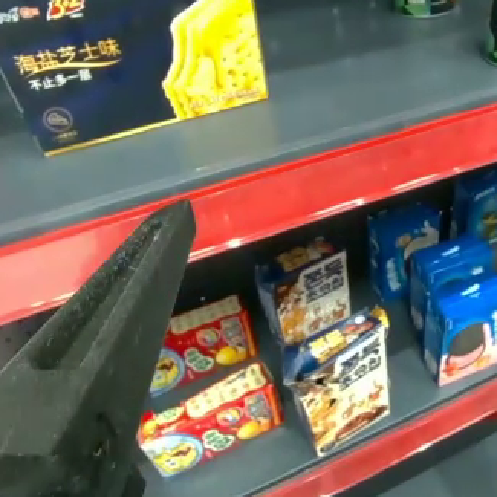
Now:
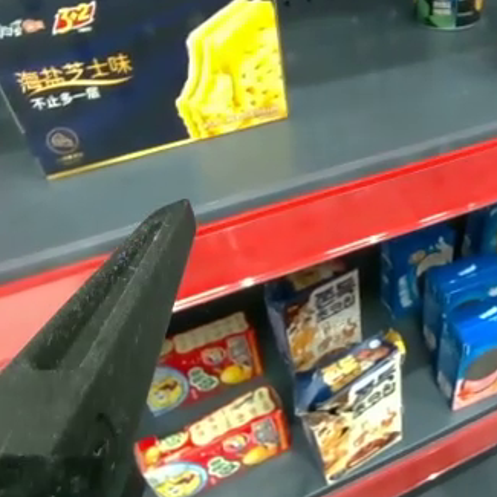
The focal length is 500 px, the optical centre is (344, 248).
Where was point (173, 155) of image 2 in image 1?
[161, 133]
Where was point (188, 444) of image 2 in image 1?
[184, 417]
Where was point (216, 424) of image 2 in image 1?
[210, 398]
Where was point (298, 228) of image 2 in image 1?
[275, 195]
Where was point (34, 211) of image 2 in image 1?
[33, 183]
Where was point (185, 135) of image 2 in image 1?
[172, 115]
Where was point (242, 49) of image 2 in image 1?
[222, 34]
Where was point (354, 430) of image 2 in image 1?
[341, 402]
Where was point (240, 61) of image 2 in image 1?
[221, 45]
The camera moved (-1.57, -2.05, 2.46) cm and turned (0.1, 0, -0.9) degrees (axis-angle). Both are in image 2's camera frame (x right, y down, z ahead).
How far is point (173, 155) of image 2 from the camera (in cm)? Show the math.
In image 1: (161, 133)
Lens distortion: small
With the camera's turn undone = (161, 133) rotated by (-0.1, 0, 0.9) degrees = (163, 131)
Shift in y = 131 − 155 = -24 px
Pixels from centre = 131 − 248 = -117 px
Depth = (focal length × move down − pixels from centre × move ahead) / shift = (500 × (-2.05) − (-117) × 2.46) / (-24) = (-1025 − (-287.82)) / (-24) = -737.18 / (-24) = 30.7 cm
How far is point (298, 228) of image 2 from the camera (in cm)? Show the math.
In image 1: (275, 195)
Lens distortion: small
With the camera's turn undone = (275, 195) rotated by (-0.1, 0, 0.9) degrees = (276, 195)
Shift in y = 195 − 228 = -33 px
Pixels from centre = 195 − 248 = -53 px
Depth = (focal length × move down − pixels from centre × move ahead) / shift = (500 × (-2.05) − (-53) × 2.46) / (-33) = (-1025 − (-130.38)) / (-33) = -894.62 / (-33) = 27.1 cm
